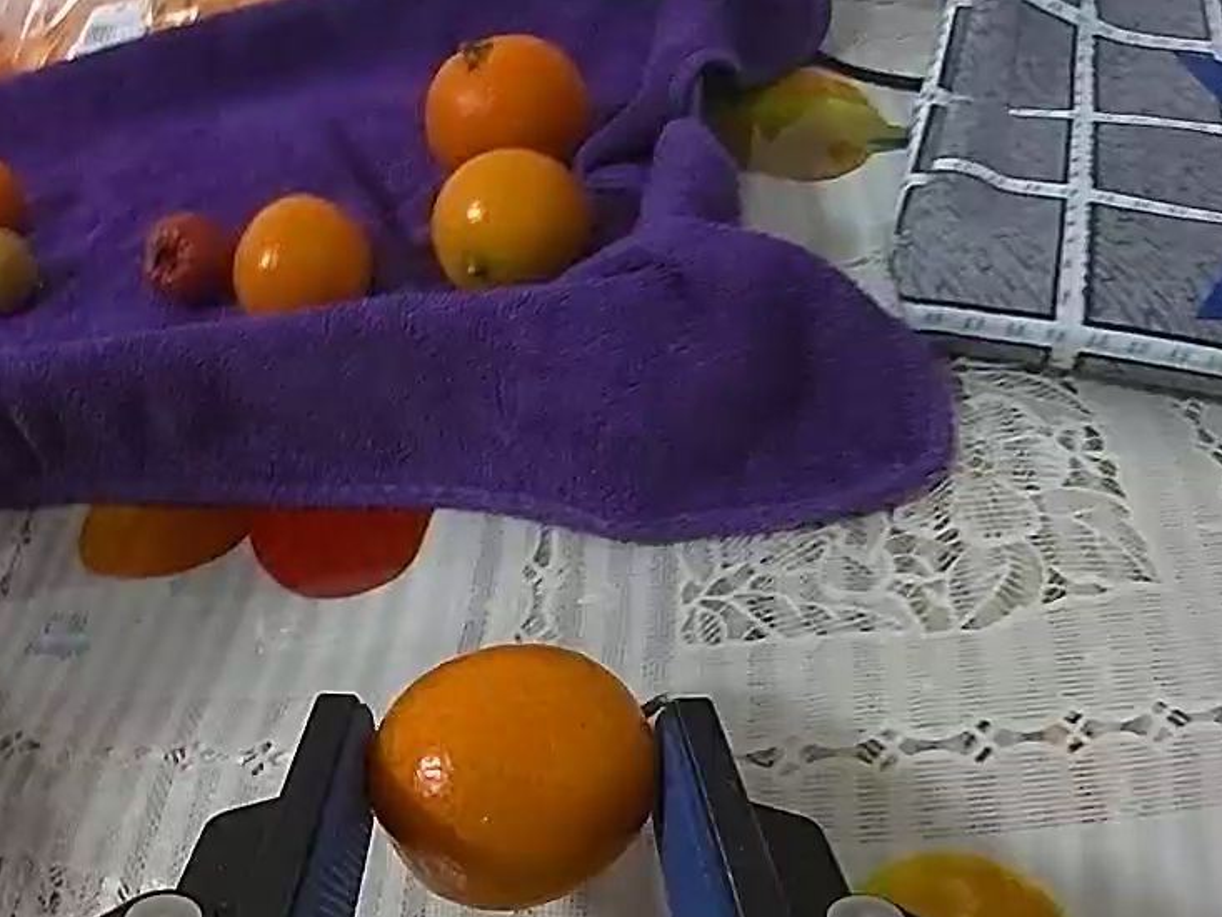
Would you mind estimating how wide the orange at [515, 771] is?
About 3.1 cm
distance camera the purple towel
About 16.1 cm
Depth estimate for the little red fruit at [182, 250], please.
About 24.7 cm
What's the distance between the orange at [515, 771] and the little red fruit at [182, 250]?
About 18.6 cm
